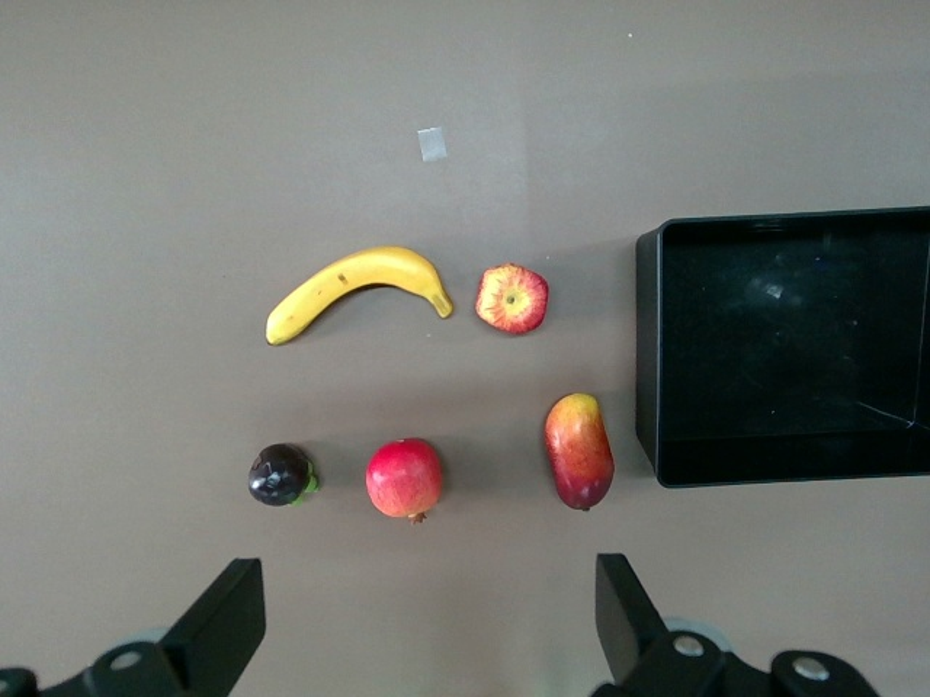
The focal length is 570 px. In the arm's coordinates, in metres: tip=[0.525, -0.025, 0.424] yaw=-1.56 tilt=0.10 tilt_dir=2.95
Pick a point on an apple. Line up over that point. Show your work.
Apple: pixel (510, 298)
Going straight down, the gripper lands at: (467, 337)
Error right in the picture: about 0.041 m
Error up in the picture: about 0.046 m
Picture right, in the arm's axes = (cos(yaw), sin(yaw)) = (cos(-1.56), sin(-1.56)) = (0.011, -1.000)
Picture up, in the arm's axes = (-sin(yaw), cos(yaw)) = (1.000, 0.011)
Move = error right * picture right + error up * picture up = 0.041 * (0.011, -1.000) + 0.046 * (1.000, 0.011) = (0.046, -0.040) m
New position = tip + move = (0.525, -0.025) + (0.046, -0.040) = (0.571, -0.065) m
Length of the move = sqrt(0.046^2 + (-0.040)^2) = 0.061 m
Lined up before the move (within 0.02 m)? 0.061 >= 0.02, so no
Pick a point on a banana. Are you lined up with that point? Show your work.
Banana: pixel (358, 278)
Going straight down, the gripper lands at: (467, 337)
Error right in the picture: about -0.103 m
Error up in the picture: about 0.066 m
Picture right, in the arm's axes = (cos(yaw), sin(yaw)) = (cos(-1.56), sin(-1.56)) = (0.011, -1.000)
Picture up, in the arm's axes = (-sin(yaw), cos(yaw)) = (1.000, 0.011)
Move = error right * picture right + error up * picture up = -0.103 * (0.011, -1.000) + 0.066 * (1.000, 0.011) = (0.065, 0.104) m
New position = tip + move = (0.525, -0.025) + (0.065, 0.104) = (0.590, 0.079) m
Length of the move = sqrt(0.065^2 + 0.104^2) = 0.123 m
Lined up (within 0.02 m)? 0.123 >= 0.02, so no
